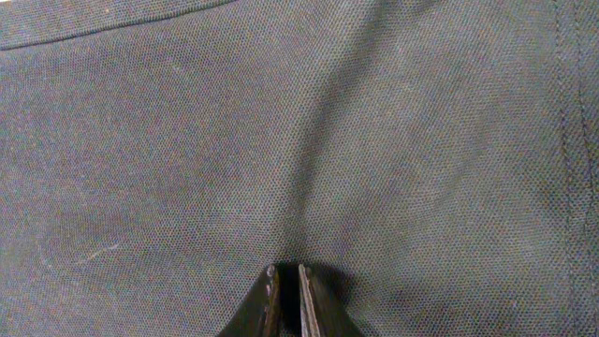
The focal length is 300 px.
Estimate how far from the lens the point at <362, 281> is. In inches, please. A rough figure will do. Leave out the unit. 4
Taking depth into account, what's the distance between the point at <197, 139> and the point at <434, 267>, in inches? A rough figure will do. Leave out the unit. 3
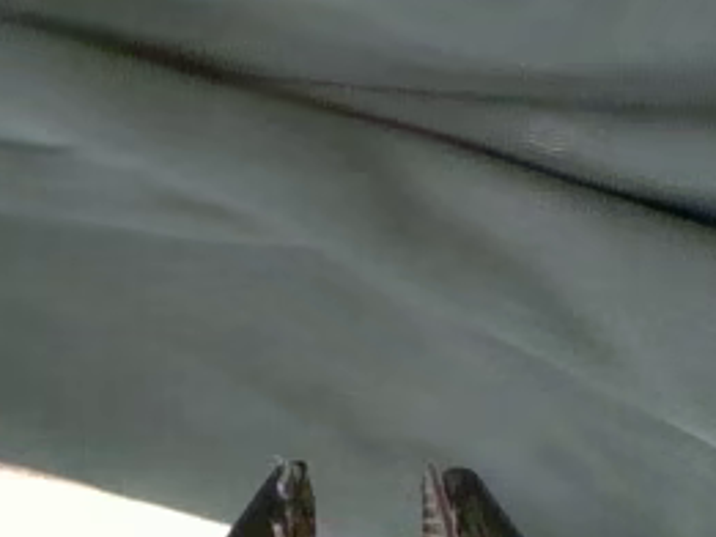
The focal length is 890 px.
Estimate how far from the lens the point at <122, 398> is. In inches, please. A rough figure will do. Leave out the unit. 9
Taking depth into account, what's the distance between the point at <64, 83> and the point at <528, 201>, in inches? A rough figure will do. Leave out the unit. 5
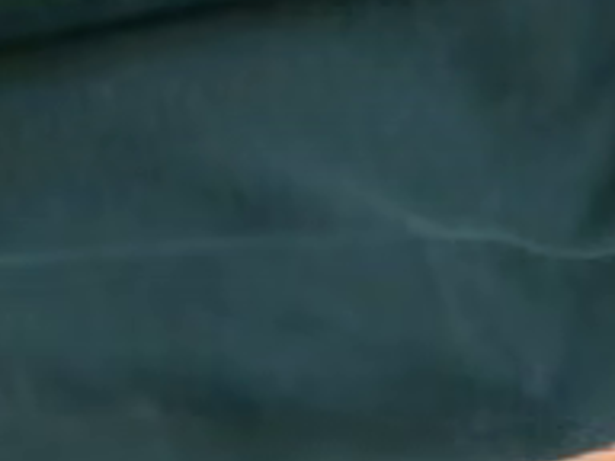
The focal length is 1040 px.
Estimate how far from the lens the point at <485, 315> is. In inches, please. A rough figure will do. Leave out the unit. 7
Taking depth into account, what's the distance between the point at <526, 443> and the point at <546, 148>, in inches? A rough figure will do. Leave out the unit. 2
